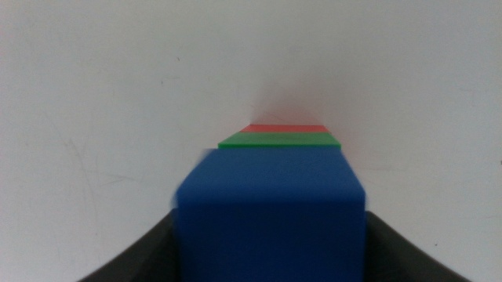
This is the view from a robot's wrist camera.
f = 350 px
Input: Need to align with the blue cube: what's my horizontal and vertical correction (mm)? Count right and down as positive.
Output: (-2, -17)
